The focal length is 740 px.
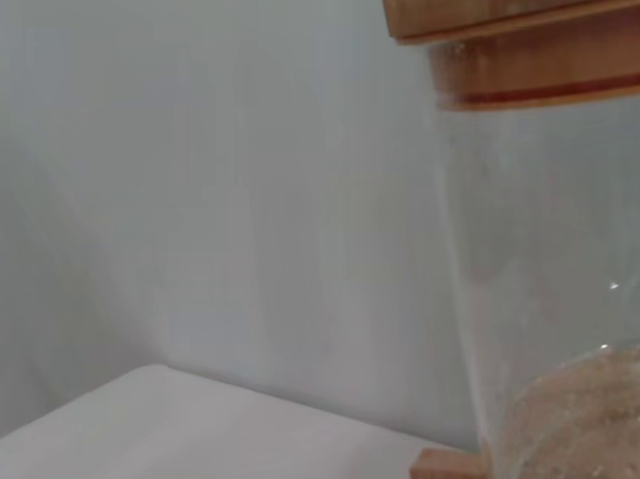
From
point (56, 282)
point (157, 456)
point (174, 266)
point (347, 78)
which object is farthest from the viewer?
point (56, 282)

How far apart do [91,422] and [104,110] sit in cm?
28.6

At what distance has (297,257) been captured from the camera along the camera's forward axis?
0.60 m

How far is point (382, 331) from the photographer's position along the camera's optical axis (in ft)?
1.85

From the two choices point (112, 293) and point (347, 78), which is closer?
point (347, 78)

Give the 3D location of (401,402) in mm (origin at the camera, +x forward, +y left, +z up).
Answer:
(574, -63, -126)

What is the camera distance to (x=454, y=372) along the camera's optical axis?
0.53 metres

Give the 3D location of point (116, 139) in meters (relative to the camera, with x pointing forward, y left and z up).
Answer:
(0.694, 0.187, 0.092)

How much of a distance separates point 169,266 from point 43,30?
249mm

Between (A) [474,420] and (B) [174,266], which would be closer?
(A) [474,420]

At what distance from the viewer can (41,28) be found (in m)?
0.71

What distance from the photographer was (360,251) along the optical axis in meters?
0.55

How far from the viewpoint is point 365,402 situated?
0.60 m

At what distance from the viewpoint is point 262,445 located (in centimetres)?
58.8

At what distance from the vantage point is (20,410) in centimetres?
102.0

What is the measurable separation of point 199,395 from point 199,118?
259mm

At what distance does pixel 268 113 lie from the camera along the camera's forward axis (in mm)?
564

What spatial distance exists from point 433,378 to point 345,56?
0.784ft

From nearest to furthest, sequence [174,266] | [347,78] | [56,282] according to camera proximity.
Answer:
[347,78]
[174,266]
[56,282]

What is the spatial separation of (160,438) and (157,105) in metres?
0.28

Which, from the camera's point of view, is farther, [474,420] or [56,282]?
[56,282]

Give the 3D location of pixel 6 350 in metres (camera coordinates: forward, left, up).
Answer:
(0.985, 0.406, -0.144)

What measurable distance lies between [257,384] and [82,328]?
0.27 metres
